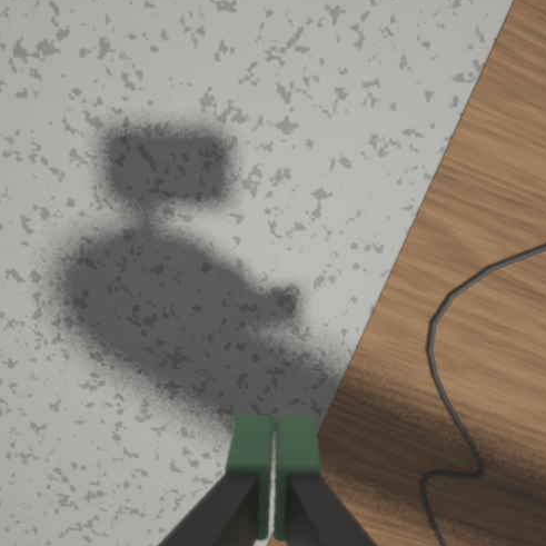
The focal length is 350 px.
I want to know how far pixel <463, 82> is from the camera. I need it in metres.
0.168 m

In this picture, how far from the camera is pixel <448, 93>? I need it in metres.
0.169 m

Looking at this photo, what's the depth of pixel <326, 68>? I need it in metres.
0.168 m

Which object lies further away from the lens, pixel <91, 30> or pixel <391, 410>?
pixel <391, 410>

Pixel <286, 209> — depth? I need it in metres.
0.182 m

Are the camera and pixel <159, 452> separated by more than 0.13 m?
yep

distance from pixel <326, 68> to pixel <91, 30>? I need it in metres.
0.114 m

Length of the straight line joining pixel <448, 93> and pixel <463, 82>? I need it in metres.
0.008 m

